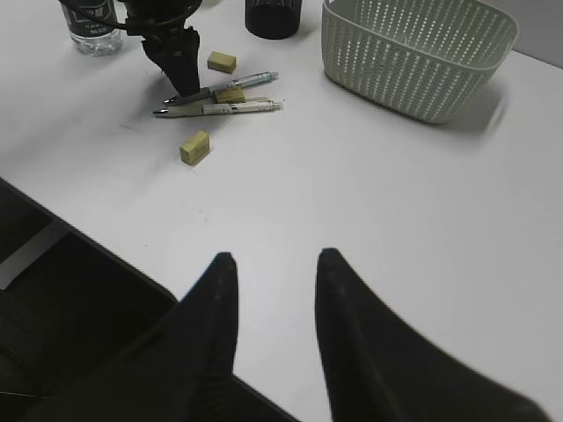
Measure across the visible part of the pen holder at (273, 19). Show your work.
True size ≈ 7.3 cm
Edges: (245, 19), (299, 19)
Apparent size = 299 − 245 = 54 px
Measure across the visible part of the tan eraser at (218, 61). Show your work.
True size ≈ 3.5 cm
Edges: (208, 59), (235, 65)
Apparent size = √((235 − 208)² + (65 − 59)²) = 28 px
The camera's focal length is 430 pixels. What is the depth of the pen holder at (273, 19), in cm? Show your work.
Distance from the camera = focal length × true size / apparent size = 430 × 7.3 / 54 = 58.1 cm
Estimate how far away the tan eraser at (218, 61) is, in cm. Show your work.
Distance from the camera = focal length × true size / apparent size = 430 × 3.5 / 28 = 53.8 cm
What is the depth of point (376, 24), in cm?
59.5
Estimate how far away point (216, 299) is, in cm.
9.1
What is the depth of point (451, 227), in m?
0.417
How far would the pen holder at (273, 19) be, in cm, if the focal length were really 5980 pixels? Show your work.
Distance from the camera = focal length × true size / apparent size = 5980 × 7.3 / 54 = 808.4 cm
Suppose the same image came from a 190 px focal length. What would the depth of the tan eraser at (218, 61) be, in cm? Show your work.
Distance from the camera = focal length × true size / apparent size = 190 × 3.5 / 28 = 23.8 cm
